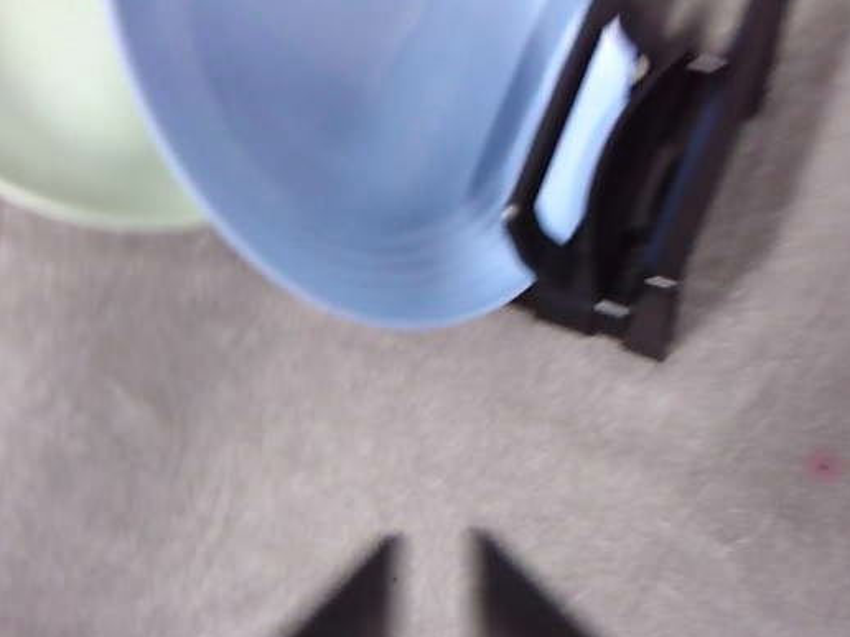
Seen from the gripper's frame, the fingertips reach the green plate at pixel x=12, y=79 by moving 0.154 metres to the left, 0.075 metres up and 0.188 metres forward.
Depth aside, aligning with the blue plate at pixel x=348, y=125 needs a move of 0.028 metres to the left and 0.061 metres up.
